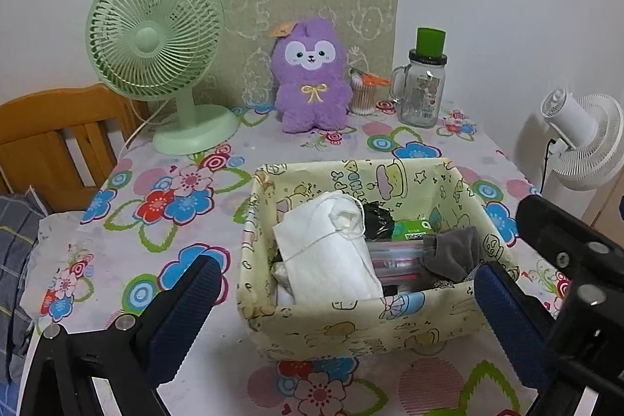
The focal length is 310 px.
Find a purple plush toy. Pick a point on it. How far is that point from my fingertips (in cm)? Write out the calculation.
Where the fingertips would meet: pixel (345, 250), depth ≈ 13.1 cm
Purple plush toy: pixel (308, 60), depth ≈ 50.1 cm
Forward = object depth − fingertip depth = 50.1 − 13.1 = 37.0 cm
Right of the fingertips ≈ -6.4 cm
Down from the fingertips ≈ -22.5 cm
Straight-line distance = √(forward² + right² + down²) = √(37.0² + (-6.4)² + (-22.5)²) = 43.8 cm
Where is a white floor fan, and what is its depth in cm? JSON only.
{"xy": [589, 154], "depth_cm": 58.7}
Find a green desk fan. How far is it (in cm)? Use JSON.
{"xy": [154, 22], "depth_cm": 30.0}
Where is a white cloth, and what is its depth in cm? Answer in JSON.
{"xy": [319, 237], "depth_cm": 20.2}
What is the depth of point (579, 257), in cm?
6.5
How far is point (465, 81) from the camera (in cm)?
68.1
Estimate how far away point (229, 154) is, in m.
0.465
